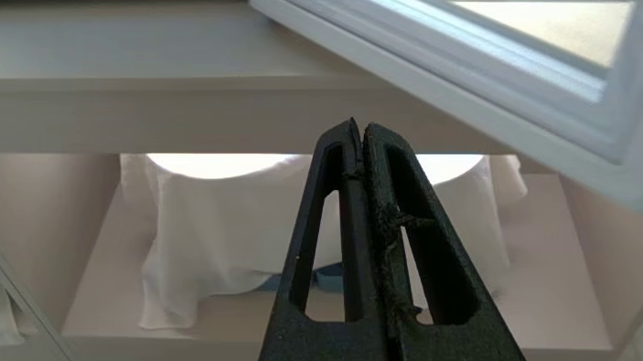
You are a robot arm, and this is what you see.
From the look of it, the spot at (636, 194) is 35.2 centimetres from the camera.
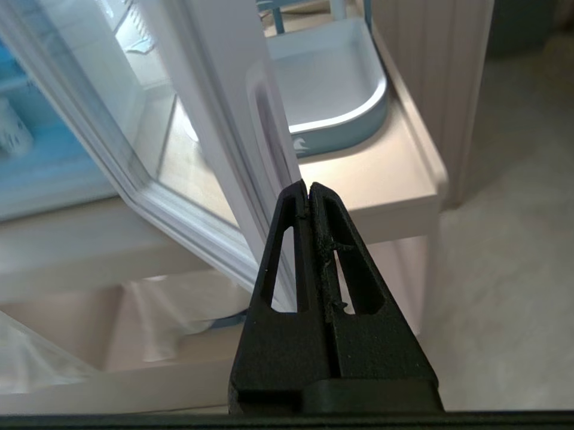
From the look of it, the spot at (479, 300) is 135.4 centimetres from the camera.
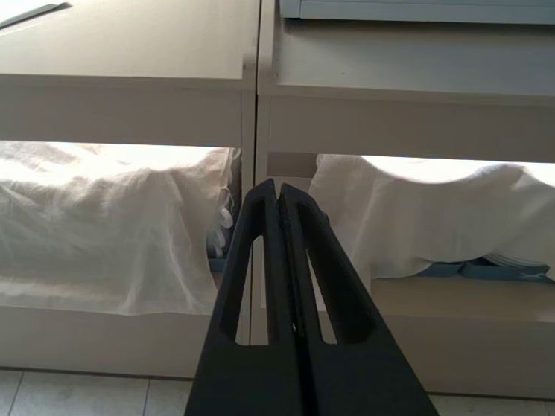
From the look of it, the spot at (524, 377) is 112.9 centimetres from the camera.
